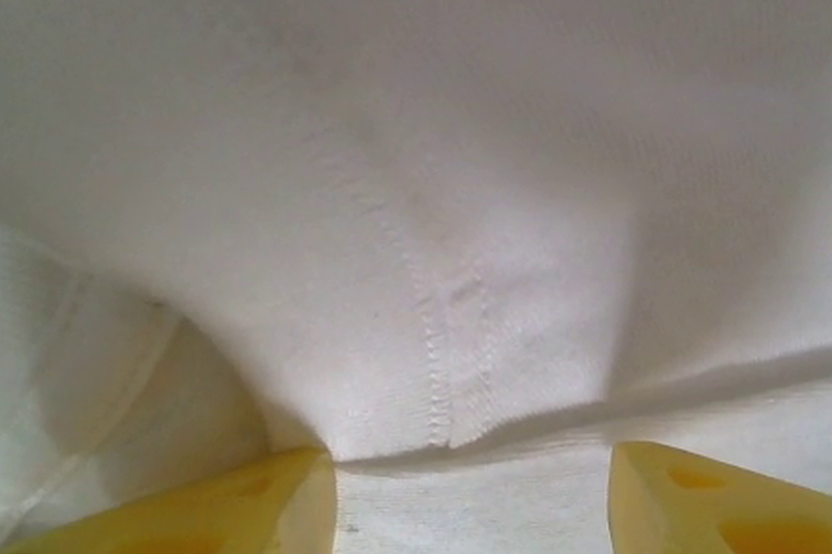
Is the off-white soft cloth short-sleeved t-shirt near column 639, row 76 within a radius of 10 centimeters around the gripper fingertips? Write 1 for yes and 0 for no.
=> 1
